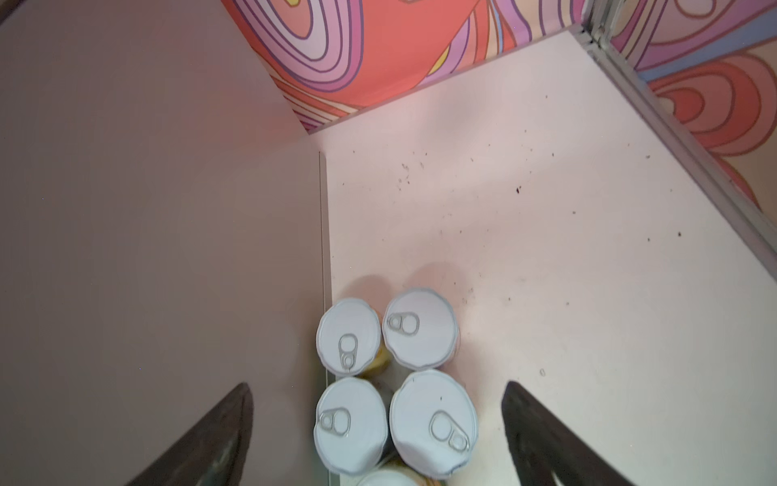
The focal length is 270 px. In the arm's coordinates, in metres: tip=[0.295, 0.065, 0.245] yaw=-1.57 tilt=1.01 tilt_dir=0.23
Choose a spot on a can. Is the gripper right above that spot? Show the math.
Can: at (433, 416)
Going straight down, the gripper lands at: (436, 398)
Error right in the picture ≈ -0.004 m
Error up in the picture ≈ -0.013 m
Picture right, in the arm's axes = (cos(yaw), sin(yaw)) = (cos(-1.57), sin(-1.57)) = (0.001, -1.000)
Picture up, in the arm's axes = (-sin(yaw), cos(yaw)) = (1.000, 0.001)
Move = error right × picture right + error up × picture up = -0.004 × (0.001, -1.000) + (-0.013) × (1.000, 0.001) = (-0.013, 0.004) m
New position = tip + move = (0.295, 0.065) + (-0.013, 0.004) = (0.282, 0.069) m
Distance to move = √((-0.013)² + 0.004²) = 0.014 m
Lined up (within 0.02 m)? 0.014 < 0.02, so yes
